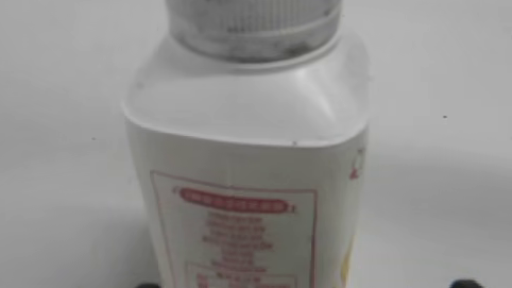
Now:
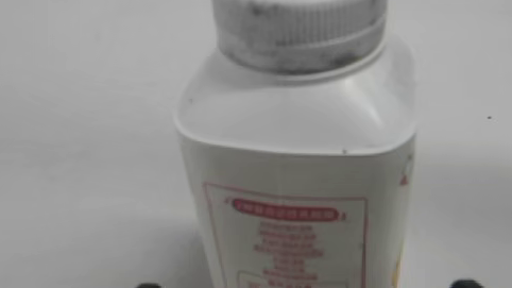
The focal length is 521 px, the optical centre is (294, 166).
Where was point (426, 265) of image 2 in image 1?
[378, 260]
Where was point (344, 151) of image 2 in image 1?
[294, 142]
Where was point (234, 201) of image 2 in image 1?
[182, 191]
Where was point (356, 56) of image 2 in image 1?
[309, 47]
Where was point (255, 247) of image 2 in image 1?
[203, 238]
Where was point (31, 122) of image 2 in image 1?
out of view
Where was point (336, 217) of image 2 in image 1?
[285, 209]
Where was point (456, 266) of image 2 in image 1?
[406, 260]
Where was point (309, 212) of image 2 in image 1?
[259, 203]
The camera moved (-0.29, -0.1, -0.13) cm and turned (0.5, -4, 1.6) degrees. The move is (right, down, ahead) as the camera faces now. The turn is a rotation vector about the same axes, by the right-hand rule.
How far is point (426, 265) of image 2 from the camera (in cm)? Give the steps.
Same point in image 1: (378, 260)
Lens distortion: small
With the camera's turn undone = (378, 260) rotated by (-0.5, 4, -1.6) degrees = (419, 263)
Shift in x = 419 − 426 = -7 px, too small to triangulate
Depth ≈ 19.9 cm
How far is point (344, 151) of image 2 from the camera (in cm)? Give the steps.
Same point in image 1: (294, 142)
Lens distortion: small
With the camera's turn undone = (294, 142) rotated by (-0.5, 4, -1.6) degrees = (330, 146)
Shift in x = 330 − 344 = -14 px
Pixels from centre = 330 − 294 = 36 px
Depth = (focal length × move right − pixels from centre × move ahead) ÷ shift = (521 × (-0.29) − 36 × (-0.13)) ÷ (-14) = (-151.09 − (-4.68)) ÷ (-14) = -146.41 ÷ (-14) = 10.5 cm
